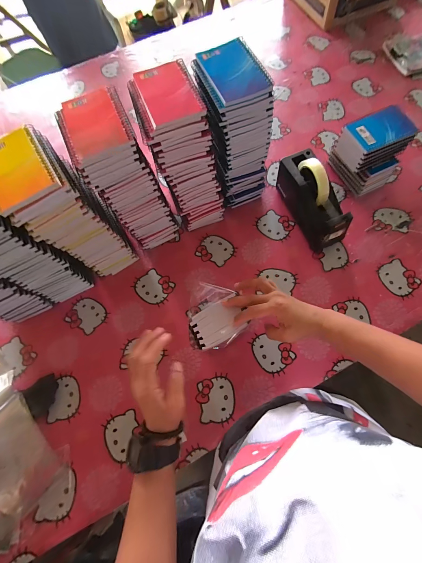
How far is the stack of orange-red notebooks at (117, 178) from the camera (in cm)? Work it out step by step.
Edge pixels: (79, 95), (151, 248)
True size: about 33.3 cm
Apparent size = sqrt((151 - 79)^2 + (248 - 95)^2) = 169 px
Focal length: about 240 px
Depth = focal length * true size / apparent size = 240 * 33.3 / 169 = 47.3 cm
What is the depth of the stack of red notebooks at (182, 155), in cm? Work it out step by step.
Edge pixels: (157, 66), (207, 225)
True size: about 34.1 cm
Apparent size = sqrt((207 - 157)^2 + (225 - 66)^2) = 167 px
Depth = focal length * true size / apparent size = 240 * 34.1 / 167 = 49.0 cm
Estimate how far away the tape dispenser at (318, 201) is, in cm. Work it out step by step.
Edge pixels: (287, 156), (338, 242)
True size: about 22.0 cm
Apparent size = sqrt((338 - 287)^2 + (242 - 156)^2) = 100 px
Depth = focal length * true size / apparent size = 240 * 22.0 / 100 = 52.8 cm
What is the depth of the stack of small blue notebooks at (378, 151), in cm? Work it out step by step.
Edge pixels: (336, 175), (411, 120)
True size: about 21.6 cm
Apparent size = sqrt((411 - 336)^2 + (175 - 120)^2) = 93 px
Depth = focal length * true size / apparent size = 240 * 21.6 / 93 = 55.7 cm
